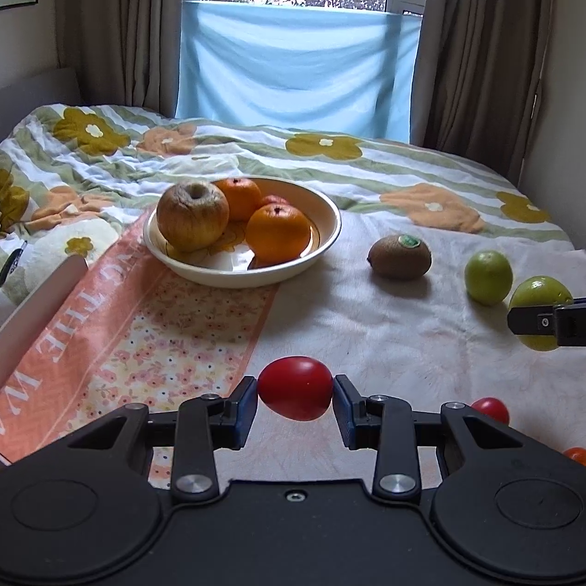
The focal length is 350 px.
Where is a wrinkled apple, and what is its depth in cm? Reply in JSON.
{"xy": [192, 216], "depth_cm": 29.0}
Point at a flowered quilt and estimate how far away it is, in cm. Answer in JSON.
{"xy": [326, 146], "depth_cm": 106.4}
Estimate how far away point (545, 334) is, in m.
0.164
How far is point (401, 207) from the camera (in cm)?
81.9
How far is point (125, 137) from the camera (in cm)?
108.9
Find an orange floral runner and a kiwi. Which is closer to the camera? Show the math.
Orange floral runner: at (127, 336), depth ~ 25.6 cm
Kiwi: at (400, 257), depth ~ 31.0 cm
Compare the depths: 25.6 < 31.0
Closer to the camera: orange floral runner
